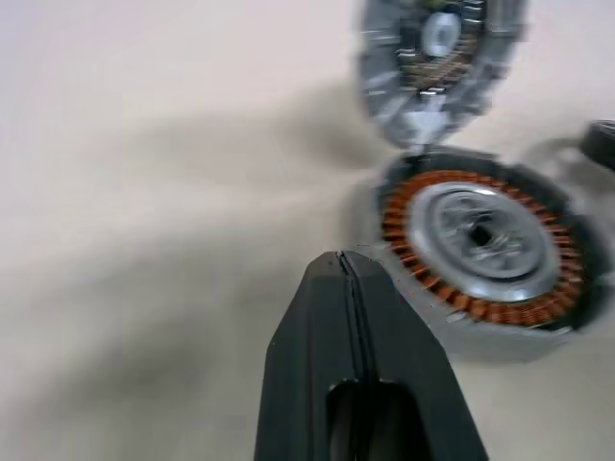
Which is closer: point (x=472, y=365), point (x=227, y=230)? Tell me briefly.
Point (x=472, y=365), it seems.
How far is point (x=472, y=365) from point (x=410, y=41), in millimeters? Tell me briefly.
Straight line: 123 millimeters.
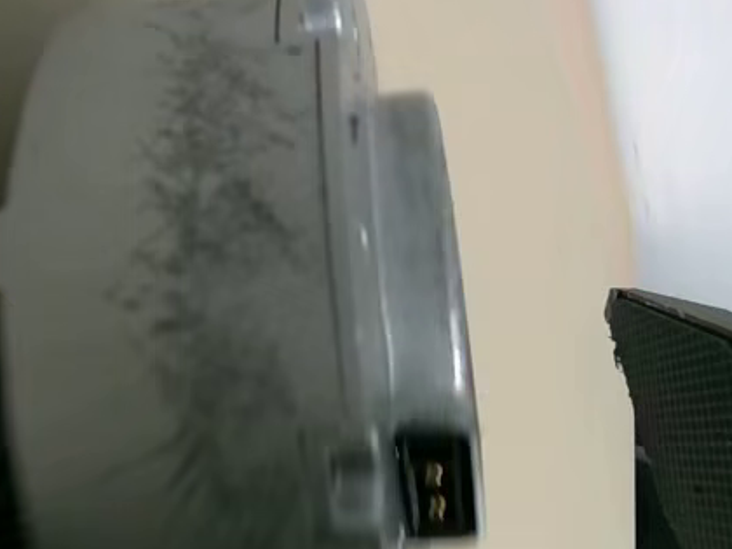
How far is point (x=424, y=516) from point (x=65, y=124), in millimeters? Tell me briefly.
Straight line: 53 millimeters.
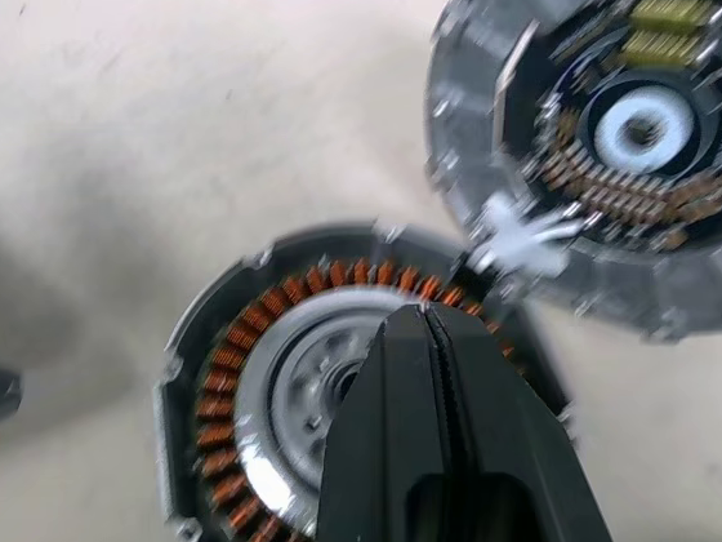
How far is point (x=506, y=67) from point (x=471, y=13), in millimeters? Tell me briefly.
Straight line: 14 millimeters.
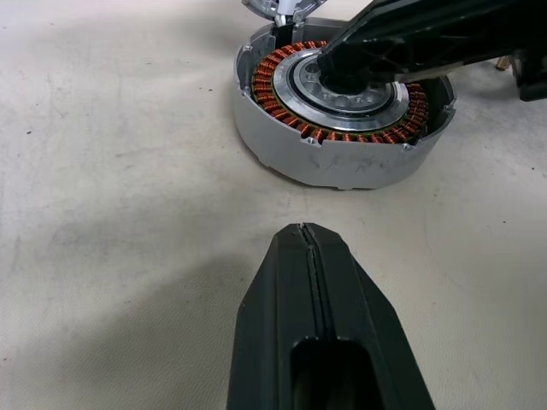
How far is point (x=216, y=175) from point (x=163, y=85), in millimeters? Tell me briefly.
Straight line: 65 millimeters.
